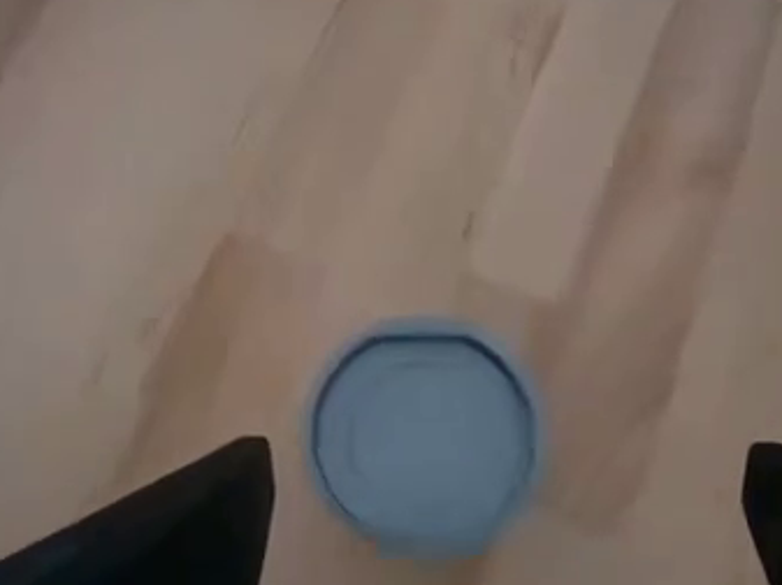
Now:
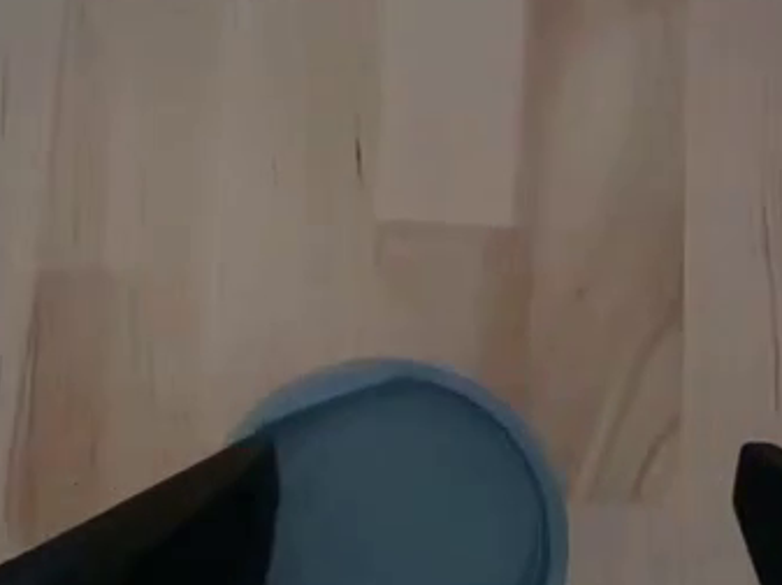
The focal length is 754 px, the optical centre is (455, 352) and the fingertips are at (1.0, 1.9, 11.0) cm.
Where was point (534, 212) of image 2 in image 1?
[577, 299]
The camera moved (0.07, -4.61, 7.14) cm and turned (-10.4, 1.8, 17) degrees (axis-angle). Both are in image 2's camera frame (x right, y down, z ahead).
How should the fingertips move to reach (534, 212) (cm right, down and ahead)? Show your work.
Match in image 1: (577, 299)
Lens distortion: small
Without the rotation = (577, 299) rotated by (10.4, -1.8, -17) degrees = (515, 129)
Shift in y = 129 - 212 = -83 px
Pixels from centre = 129 - 352 = -223 px
Depth = (focal length * move down - pixels from centre * move ahead) / shift = (754 * (-4.61) - (-223) * 7.14) / (-83) = (-3475.94 - (-1592.22)) / (-83) = -1883.72 / (-83) = 22.7 cm
Right of the camera = (x - centre x) * depth / focal length = (534 - 455) * 22.7 / 754 = 2.4 cm
Down from the camera = (y - centre y) * depth / focal length = (212 - 352) * 22.7 / 754 = -4.2 cm
Offset = (right, down, depth) - fingertips = (2.4, -4.2, 22.7) - (1.0, 1.9, 11.0) = (1.4, -6.1, 11.7) cm
Would the fingertips close on that exact spot? no
